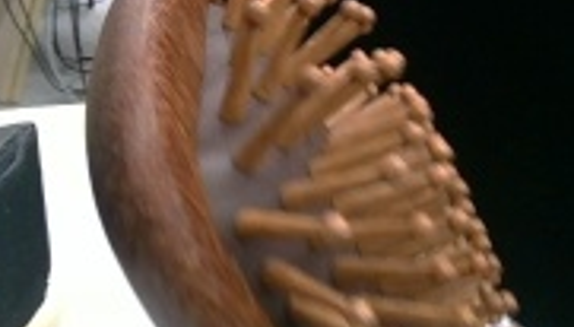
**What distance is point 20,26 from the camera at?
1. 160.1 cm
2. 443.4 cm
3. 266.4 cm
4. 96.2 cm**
1

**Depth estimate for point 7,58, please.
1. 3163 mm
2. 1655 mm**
2

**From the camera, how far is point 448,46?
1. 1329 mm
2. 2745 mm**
1

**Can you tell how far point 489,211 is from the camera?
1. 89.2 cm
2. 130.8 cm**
2

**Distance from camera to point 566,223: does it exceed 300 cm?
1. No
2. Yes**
1

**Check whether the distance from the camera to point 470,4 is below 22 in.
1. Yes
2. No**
2

